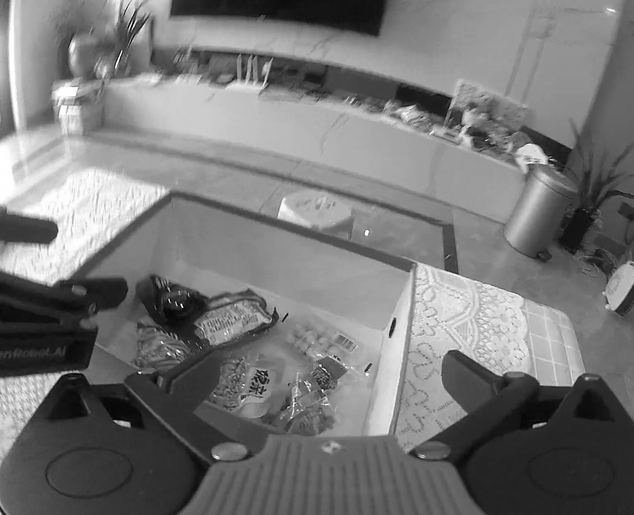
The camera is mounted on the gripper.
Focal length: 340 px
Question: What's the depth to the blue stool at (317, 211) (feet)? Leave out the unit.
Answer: 3.5

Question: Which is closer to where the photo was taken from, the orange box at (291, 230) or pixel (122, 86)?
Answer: orange box at (291, 230)

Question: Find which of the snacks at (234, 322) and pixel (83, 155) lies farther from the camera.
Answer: pixel (83, 155)

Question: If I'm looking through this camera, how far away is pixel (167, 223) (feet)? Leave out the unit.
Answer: 1.3

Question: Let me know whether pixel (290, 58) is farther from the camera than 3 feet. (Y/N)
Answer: Y

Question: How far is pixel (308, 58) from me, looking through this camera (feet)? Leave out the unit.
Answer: 5.2

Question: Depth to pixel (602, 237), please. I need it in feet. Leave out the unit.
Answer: 5.3

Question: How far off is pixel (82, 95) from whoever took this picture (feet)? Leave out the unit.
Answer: 5.1

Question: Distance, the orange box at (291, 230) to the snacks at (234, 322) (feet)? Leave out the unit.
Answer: 0.4

